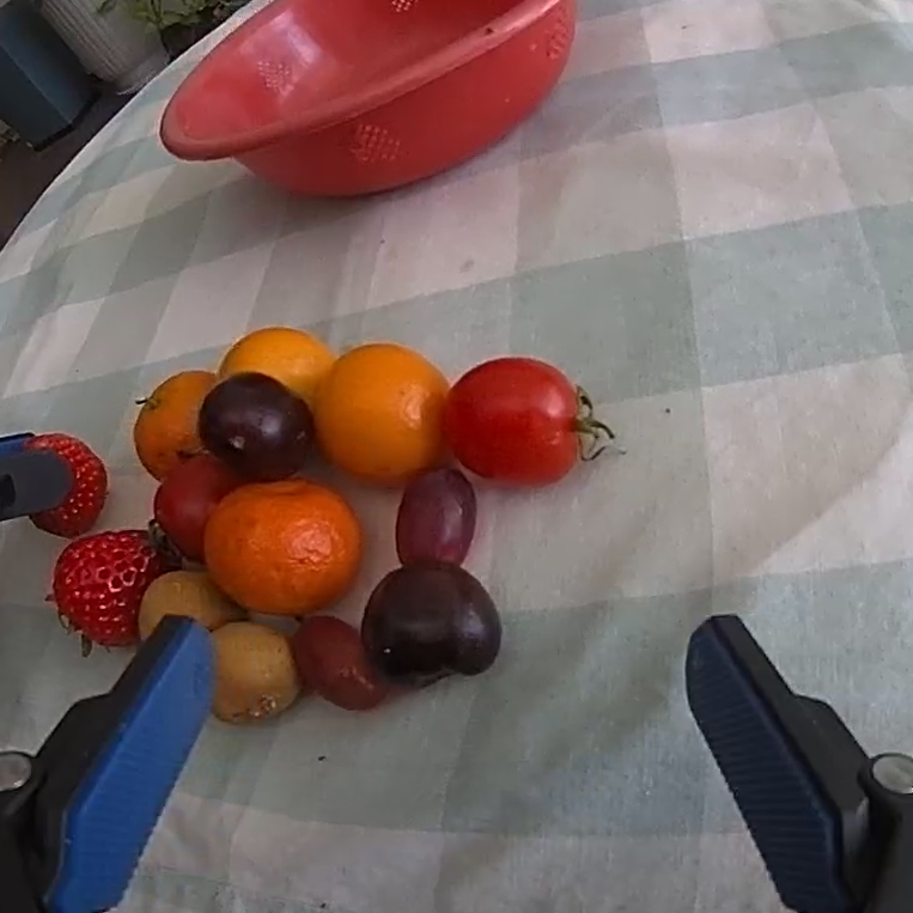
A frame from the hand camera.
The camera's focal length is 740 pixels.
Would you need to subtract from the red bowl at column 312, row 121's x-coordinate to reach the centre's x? No.
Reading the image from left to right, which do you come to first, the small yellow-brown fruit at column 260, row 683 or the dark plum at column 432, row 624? The small yellow-brown fruit.
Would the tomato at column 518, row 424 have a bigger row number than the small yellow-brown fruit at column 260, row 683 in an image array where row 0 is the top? No.
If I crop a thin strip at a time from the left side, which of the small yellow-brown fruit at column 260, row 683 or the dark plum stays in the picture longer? The dark plum.
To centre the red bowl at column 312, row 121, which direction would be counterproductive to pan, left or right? Right.
